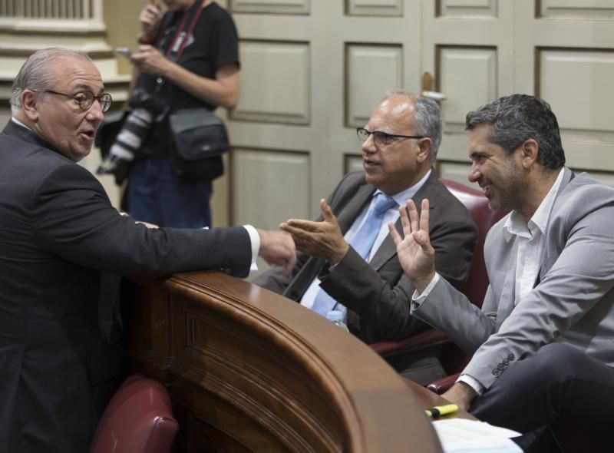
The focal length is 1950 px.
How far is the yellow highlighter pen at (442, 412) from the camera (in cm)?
378.8
